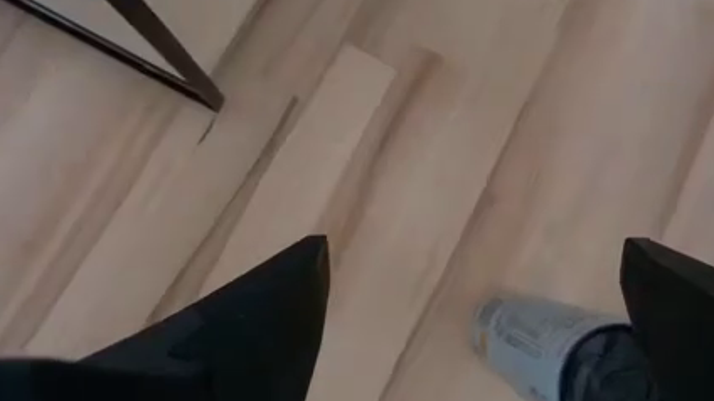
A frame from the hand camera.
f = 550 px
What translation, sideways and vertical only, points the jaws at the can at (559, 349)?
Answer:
Right 0.042 m, then down 0.095 m
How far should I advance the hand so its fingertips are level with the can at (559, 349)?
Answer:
0.097 m
